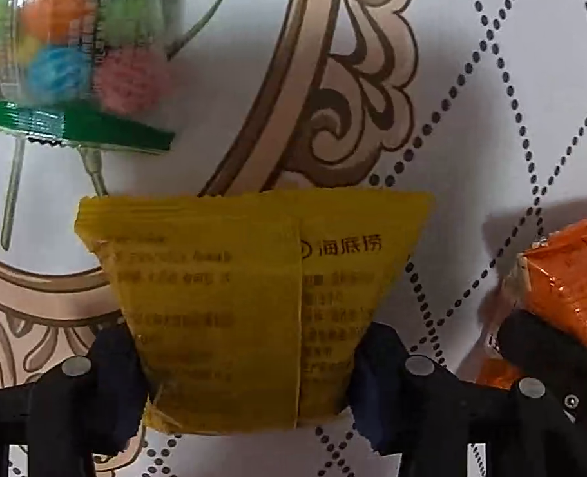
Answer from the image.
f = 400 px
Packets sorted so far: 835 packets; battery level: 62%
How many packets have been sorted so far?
835 packets

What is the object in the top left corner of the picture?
A clear, green-edged packet of colourful balls

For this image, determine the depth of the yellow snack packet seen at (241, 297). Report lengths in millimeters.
79 mm

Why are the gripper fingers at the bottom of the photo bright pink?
The gripper fingers aren't pink; they are black.

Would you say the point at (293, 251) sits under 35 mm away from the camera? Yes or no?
No

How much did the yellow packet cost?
The photo can't tell us what the yellow packet cost.

